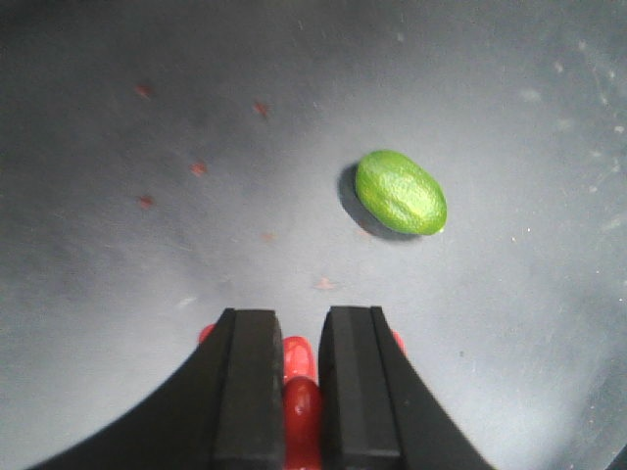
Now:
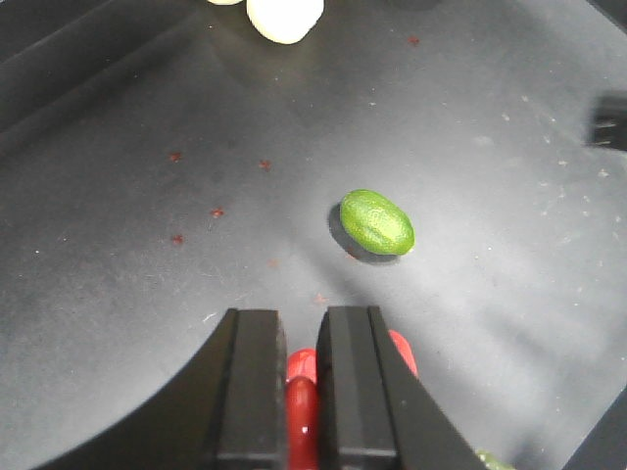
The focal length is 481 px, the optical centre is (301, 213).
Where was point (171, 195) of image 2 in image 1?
[139, 142]
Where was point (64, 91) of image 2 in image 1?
out of view
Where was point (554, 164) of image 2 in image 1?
[610, 130]
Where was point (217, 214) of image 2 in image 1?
[199, 171]
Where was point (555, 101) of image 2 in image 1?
[616, 51]
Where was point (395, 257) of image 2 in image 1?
[418, 236]
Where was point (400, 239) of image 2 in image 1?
[431, 217]
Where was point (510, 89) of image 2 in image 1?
[567, 32]
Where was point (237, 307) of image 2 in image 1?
[221, 291]
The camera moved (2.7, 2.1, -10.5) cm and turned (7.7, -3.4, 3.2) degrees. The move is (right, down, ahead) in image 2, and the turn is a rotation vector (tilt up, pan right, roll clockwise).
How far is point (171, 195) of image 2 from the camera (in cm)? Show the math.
Same point in image 1: (139, 142)
Lens distortion: small
Corrected for the turn = (139, 142) rotated by (-7.7, 3.4, -3.2) degrees = (170, 216)
Parallax in y = 216 − 195 = 21 px
Pixels from centre = 216 − 213 = 3 px
Depth = (focal length × move down − pixels from centre × move ahead) ÷ parallax = (481 × 2.1 − 3 × (-10.5)) ÷ 21 = (1010.1 − (-31.5)) ÷ 21 = 1041.6 ÷ 21 = 49.6 cm
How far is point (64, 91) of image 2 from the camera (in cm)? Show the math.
Same point in image 1: out of view, so can't triangulate
Estimated depth ≈ 52.7 cm
